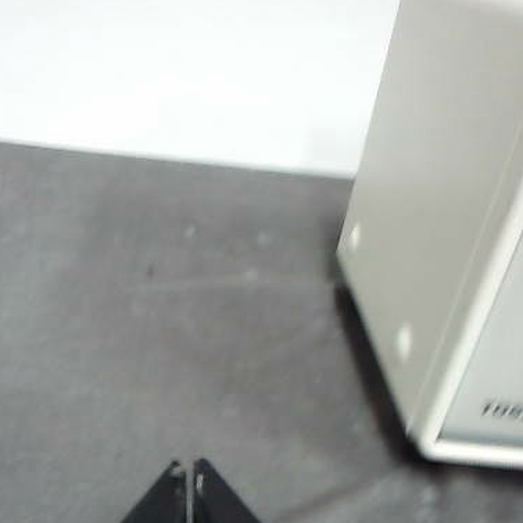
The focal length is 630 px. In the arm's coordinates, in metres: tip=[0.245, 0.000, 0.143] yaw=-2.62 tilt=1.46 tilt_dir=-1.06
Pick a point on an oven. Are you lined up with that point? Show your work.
Oven: pixel (491, 230)
Spot straight below the gripper: below the picture
Error right in the picture ≈ 0.108 m
Error up in the picture ≈ 0.127 m
Picture right, in the arm's axes = (cos(yaw), sin(yaw)) = (cos(-2.62), sin(-2.62)) = (-0.867, -0.498)
Picture up, in the arm's axes = (-sin(yaw), cos(yaw)) = (0.498, -0.867)
Move = error right * picture right + error up * picture up = 0.108 * (-0.867, -0.498) + 0.127 * (0.498, -0.867) = (-0.030, -0.164) m
Goal = tip + move = (0.245, 0.000) + (-0.030, -0.164) = (0.215, -0.164) m
Length of the move = sqrt((-0.030)^2 + (-0.164)^2) = 0.167 m
Lined up (within 0.02 m)? 0.167 >= 0.02, so no
